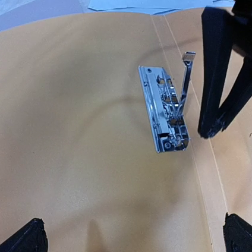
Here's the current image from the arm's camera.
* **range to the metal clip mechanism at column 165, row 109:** 20 centimeters
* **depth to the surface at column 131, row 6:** 29 centimeters
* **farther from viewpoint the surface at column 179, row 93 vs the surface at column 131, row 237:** The surface at column 179, row 93
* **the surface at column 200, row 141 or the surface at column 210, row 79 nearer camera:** The surface at column 210, row 79
